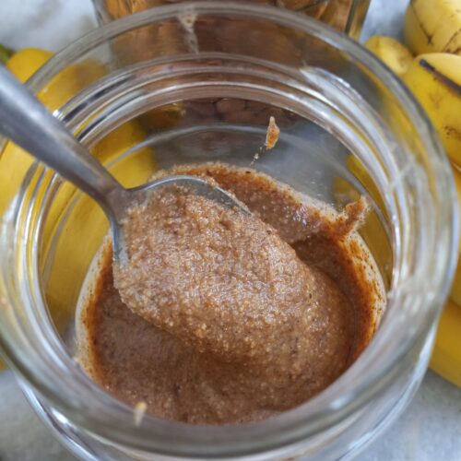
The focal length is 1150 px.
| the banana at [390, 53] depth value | 51.8 centimeters |
